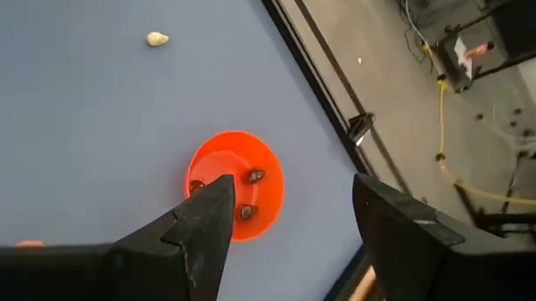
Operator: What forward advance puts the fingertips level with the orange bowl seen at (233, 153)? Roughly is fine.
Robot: about 24 cm
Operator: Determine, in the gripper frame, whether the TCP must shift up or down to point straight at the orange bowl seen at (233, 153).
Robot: down
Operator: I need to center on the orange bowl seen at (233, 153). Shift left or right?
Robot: left
